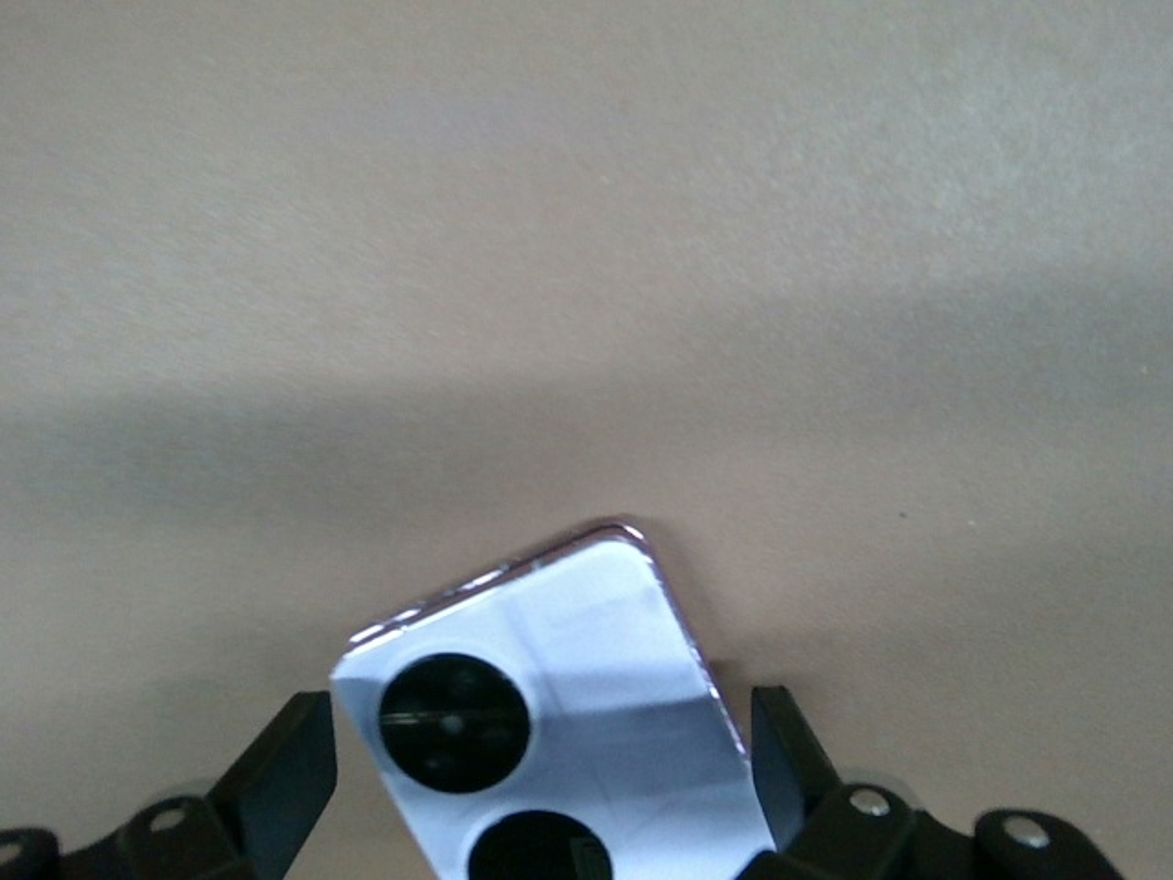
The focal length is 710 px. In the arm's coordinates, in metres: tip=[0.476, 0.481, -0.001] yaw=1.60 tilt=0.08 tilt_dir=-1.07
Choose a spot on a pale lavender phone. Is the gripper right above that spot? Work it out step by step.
Pale lavender phone: at (587, 670)
Where the gripper would land: (544, 701)
Offset right in the picture ≈ 0.011 m
Offset up in the picture ≈ 0.016 m
Picture right, in the arm's axes = (cos(yaw), sin(yaw)) = (cos(1.60), sin(1.60)) = (-0.029, 1.000)
Picture up, in the arm's axes = (-sin(yaw), cos(yaw)) = (-1.000, -0.029)
Move = offset right × picture right + offset up × picture up = 0.011 × (-0.029, 1.000) + 0.016 × (-1.000, -0.029) = (-0.016, 0.011) m
Target = tip + move = (0.476, 0.481) + (-0.016, 0.011) = (0.460, 0.492) m
Length of the move = √((-0.016)² + 0.011²) = 0.019 m
Lined up (within 0.02 m)? 0.019 < 0.02, so yes
